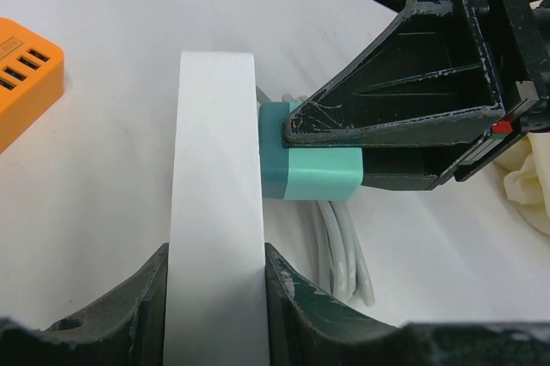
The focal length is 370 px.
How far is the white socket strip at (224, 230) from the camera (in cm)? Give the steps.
Real span: about 3.0 cm
Endpoints: (170, 230), (263, 230)
Span in the image = 263 - 170 = 93 px
Depth = focal length * real span / span in the image = 370 * 3.0 / 93 = 11.9 cm
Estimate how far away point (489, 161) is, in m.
0.17
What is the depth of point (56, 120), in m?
0.24
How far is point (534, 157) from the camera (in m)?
0.38
